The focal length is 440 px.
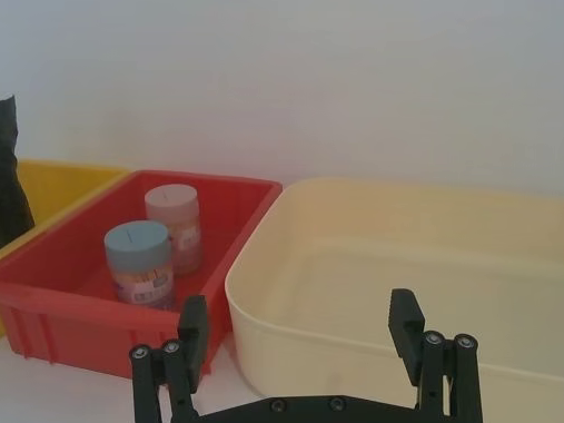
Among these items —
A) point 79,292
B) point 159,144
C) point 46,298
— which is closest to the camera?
point 46,298

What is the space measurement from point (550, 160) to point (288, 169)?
0.267 meters

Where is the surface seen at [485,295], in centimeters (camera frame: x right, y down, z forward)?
(17.1, 7.1, 37.0)

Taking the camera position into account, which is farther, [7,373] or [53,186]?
[53,186]

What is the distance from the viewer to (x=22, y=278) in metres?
0.338

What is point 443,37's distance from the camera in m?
0.398

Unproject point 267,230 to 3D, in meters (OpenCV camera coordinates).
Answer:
(-0.012, 0.016, 0.364)

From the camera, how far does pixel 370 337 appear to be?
337 millimetres

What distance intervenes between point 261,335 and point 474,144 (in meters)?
0.304

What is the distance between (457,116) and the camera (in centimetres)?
42.9

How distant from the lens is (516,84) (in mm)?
396

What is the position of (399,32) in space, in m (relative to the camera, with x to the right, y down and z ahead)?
(0.110, -0.167, 0.409)

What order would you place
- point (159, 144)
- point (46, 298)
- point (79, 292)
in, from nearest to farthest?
point (46, 298) → point (79, 292) → point (159, 144)

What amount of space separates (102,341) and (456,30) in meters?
0.387

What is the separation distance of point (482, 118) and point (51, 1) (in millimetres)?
489

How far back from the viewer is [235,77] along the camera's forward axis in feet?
1.607

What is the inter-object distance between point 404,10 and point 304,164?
0.628 ft

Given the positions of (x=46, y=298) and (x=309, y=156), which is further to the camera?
(x=309, y=156)

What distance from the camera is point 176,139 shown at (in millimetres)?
547

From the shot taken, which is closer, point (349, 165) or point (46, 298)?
point (46, 298)

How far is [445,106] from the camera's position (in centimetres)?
42.9

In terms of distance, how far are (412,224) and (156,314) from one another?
0.853ft

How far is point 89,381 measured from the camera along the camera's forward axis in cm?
30.8
